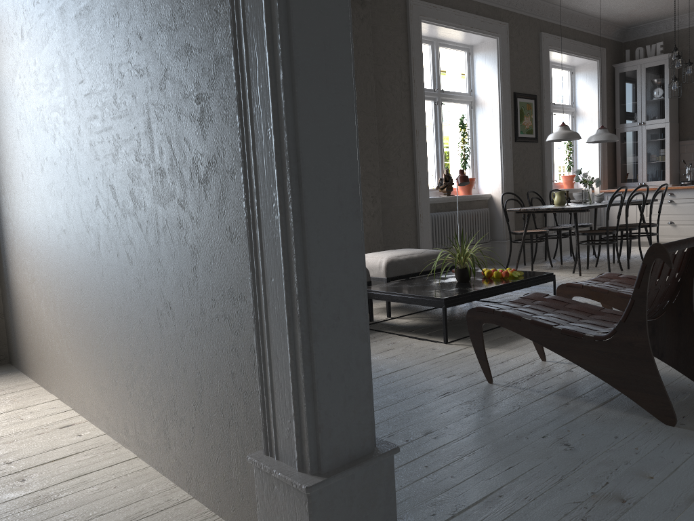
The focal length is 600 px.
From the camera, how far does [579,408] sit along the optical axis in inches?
101

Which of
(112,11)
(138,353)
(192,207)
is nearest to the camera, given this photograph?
(192,207)

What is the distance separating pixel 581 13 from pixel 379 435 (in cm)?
769

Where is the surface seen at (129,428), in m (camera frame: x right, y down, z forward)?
(-0.96, 0.66, 2.36)

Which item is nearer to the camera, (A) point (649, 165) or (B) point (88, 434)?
(B) point (88, 434)

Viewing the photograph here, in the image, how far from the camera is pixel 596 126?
9.09m

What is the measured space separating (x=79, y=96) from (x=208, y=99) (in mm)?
1051

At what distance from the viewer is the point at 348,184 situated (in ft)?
4.71

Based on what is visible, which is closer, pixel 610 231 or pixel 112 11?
pixel 112 11

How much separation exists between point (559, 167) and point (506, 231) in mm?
9099

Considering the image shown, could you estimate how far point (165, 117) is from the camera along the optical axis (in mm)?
1811

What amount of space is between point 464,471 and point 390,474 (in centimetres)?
60

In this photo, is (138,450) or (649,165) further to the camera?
(649,165)

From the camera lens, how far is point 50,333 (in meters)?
3.08

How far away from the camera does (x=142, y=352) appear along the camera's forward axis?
2.17 meters

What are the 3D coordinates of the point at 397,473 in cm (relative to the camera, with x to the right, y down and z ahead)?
(8, 73, 207)

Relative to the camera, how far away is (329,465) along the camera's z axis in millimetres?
1430

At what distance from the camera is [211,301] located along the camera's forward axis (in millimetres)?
1727

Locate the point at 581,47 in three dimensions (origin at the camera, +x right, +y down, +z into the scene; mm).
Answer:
(2975, -3035, 8575)

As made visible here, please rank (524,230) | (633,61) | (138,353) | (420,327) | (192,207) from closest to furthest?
(192,207)
(138,353)
(420,327)
(524,230)
(633,61)

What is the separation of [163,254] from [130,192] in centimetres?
31

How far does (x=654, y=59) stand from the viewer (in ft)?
28.8

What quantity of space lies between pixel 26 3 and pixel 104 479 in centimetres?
213
